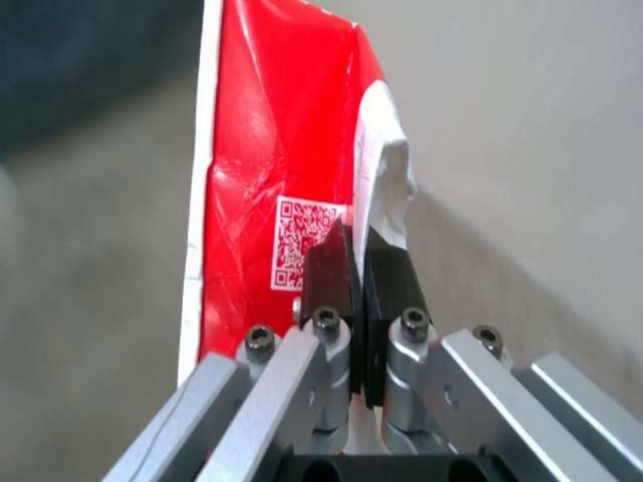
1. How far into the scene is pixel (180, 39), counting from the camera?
about 77.4 cm
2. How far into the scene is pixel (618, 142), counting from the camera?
about 51.5 cm
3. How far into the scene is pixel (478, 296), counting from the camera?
about 68.0 cm
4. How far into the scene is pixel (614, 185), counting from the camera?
about 54.3 cm
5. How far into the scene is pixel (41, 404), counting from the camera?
about 47.8 cm
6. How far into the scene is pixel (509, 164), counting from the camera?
about 64.6 cm
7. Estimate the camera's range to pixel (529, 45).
about 53.5 cm
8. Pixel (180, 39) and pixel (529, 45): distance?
about 72.0 cm
